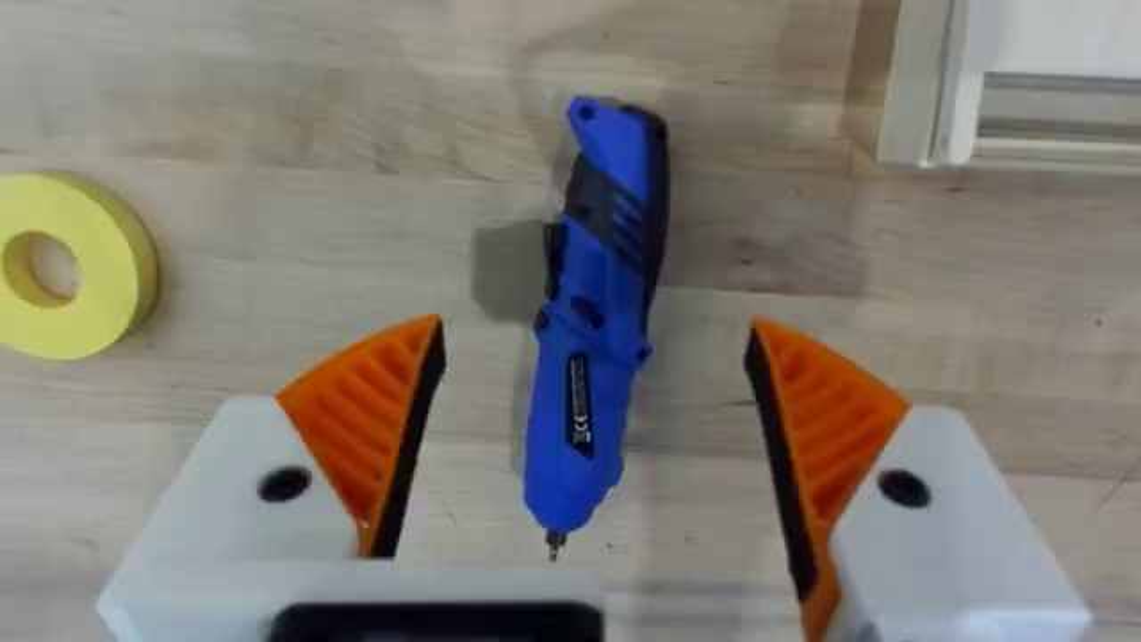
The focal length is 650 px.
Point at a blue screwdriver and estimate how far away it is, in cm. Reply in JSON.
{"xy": [598, 339], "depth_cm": 29.5}
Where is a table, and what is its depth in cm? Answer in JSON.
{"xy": [268, 90], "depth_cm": 30.7}
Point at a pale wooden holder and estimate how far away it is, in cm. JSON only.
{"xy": [999, 81], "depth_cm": 25.0}
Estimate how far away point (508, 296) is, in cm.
33.0
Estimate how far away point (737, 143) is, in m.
0.313
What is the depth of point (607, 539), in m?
0.360
